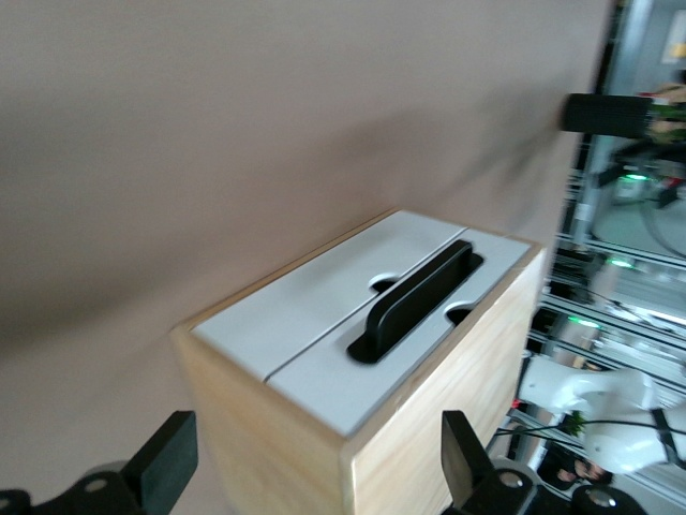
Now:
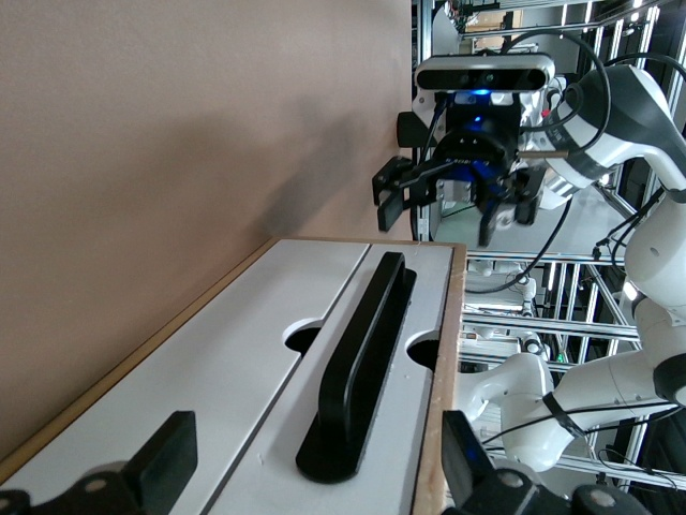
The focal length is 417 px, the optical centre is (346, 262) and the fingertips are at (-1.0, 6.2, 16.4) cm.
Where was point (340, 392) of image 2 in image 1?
[377, 319]
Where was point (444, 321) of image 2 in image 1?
[484, 299]
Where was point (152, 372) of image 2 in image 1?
[287, 282]
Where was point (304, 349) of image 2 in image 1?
[380, 292]
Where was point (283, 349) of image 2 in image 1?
[367, 288]
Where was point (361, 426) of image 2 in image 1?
[389, 343]
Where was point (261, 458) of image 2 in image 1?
[331, 342]
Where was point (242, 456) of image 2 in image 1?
[321, 338]
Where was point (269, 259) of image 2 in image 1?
[384, 224]
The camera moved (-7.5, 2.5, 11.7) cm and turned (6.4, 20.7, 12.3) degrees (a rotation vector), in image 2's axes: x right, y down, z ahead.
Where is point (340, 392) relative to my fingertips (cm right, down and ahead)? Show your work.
Same point in image 1: (377, 319)
Lens distortion: small
Corrected for the turn = (377, 319) rotated by (-6.4, -20.7, -12.3) degrees = (241, 379)
Parallax in x = 241 - 340 = -99 px
Pixels from centre = 241 - 346 = -105 px
Depth = (focal length * move right - pixels from centre * move ahead) / parallax = (417 * (-7.5) - (-105) * 11.7) / (-99) = (-3127.5 - (-1228.5)) / (-99) = -1899 / (-99) = 19.2 cm
Right of the camera = (x - centre x) * depth / focal length = (340 - 346) * 19.2 / 417 = -0.3 cm
Down from the camera = (y - centre y) * depth / focal length = (392 - 262) * 19.2 / 417 = 6.0 cm
Offset = (right, down, depth) - fingertips = (-0.3, 6.0, 19.2) - (-1.0, 6.2, 16.4) = (0.7, -0.2, 2.8) cm
Between the fingers? no
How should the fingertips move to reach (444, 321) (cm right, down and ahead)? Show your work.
Same point in image 1: (484, 299)
Lens distortion: small
Corrected for the turn = (484, 299) rotated by (-6.4, -20.7, -12.3) degrees = (340, 330)
Parallax in x = 340 - 444 = -104 px
Pixels from centre = 340 - 346 = -6 px
Depth = (focal length * move right - pixels from centre * move ahead) / parallax = (417 * (-7.5) - (-6) * 11.7) / (-104) = (-3127.5 - (-70.2)) / (-104) = -3057.3 / (-104) = 29.4 cm
Right of the camera = (x - centre x) * depth / focal length = (444 - 346) * 29.4 / 417 = 6.9 cm
Down from the camera = (y - centre y) * depth / focal length = (321 - 262) * 29.4 / 417 = 4.2 cm
Offset = (right, down, depth) - fingertips = (6.9, 4.2, 29.4) - (-1.0, 6.2, 16.4) = (7.9, -2.0, 13.0) cm
Between the fingers? no
